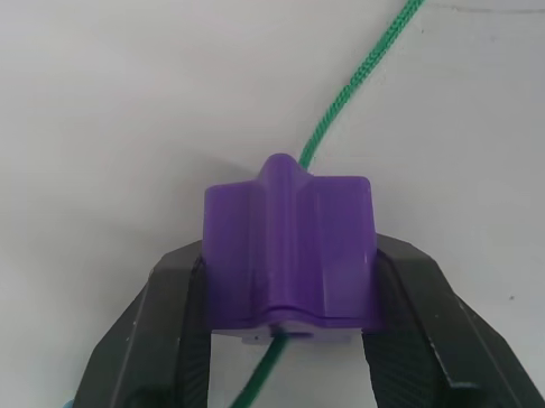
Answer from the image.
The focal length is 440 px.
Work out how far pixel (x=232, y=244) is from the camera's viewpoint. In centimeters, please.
about 8.0 cm
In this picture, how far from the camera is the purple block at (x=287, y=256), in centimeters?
about 7.3 cm
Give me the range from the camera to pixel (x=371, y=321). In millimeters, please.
about 74 mm
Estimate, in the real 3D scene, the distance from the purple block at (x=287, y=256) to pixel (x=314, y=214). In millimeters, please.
about 12 mm
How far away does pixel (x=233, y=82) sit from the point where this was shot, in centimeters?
about 11.8 cm
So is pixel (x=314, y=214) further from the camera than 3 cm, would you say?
yes
